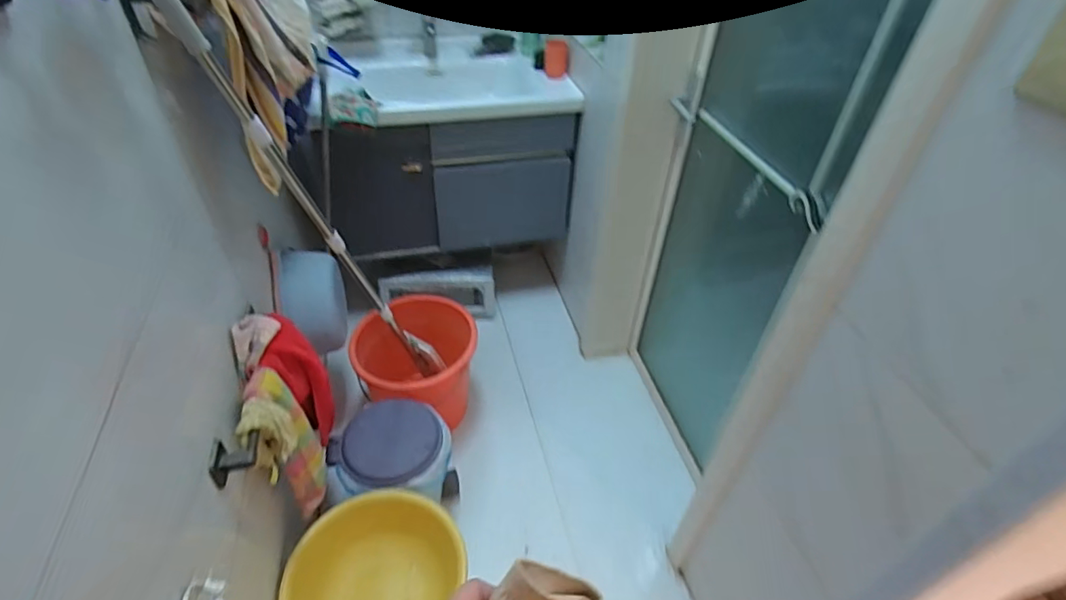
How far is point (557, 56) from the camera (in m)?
1.625
